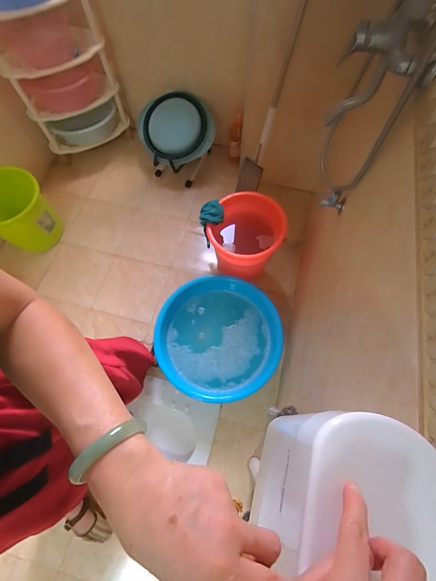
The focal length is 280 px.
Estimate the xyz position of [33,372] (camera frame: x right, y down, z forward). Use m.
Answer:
(-0.168, 0.074, 0.252)

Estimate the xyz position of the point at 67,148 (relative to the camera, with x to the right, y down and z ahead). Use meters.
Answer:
(-0.810, -0.763, 1.493)

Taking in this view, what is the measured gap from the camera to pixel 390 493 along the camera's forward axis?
23.2 centimetres

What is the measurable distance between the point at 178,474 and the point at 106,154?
1770mm

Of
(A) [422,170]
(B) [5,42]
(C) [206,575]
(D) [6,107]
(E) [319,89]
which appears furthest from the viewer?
(D) [6,107]

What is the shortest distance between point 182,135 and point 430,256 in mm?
1383

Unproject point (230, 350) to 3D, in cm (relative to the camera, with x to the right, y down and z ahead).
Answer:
(5.2, 24.4, 113.4)

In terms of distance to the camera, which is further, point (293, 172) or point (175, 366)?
point (293, 172)

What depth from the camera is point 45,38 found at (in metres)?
1.159

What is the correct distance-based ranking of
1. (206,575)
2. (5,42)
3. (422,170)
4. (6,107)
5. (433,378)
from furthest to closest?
(6,107), (5,42), (422,170), (433,378), (206,575)

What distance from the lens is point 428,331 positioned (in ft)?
1.078

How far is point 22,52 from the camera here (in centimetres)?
115.7

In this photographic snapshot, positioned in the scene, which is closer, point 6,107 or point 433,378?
point 433,378

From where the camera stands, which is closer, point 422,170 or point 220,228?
point 422,170

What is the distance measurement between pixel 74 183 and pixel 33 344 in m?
1.616

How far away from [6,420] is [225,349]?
80.9 centimetres

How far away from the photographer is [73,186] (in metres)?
1.594

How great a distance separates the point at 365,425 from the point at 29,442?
18.67 inches

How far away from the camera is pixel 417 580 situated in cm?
16.8

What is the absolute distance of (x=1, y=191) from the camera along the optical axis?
3.933 ft

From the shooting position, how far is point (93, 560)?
0.946 m

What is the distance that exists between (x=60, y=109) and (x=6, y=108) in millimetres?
225

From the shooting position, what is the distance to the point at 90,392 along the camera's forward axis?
248mm
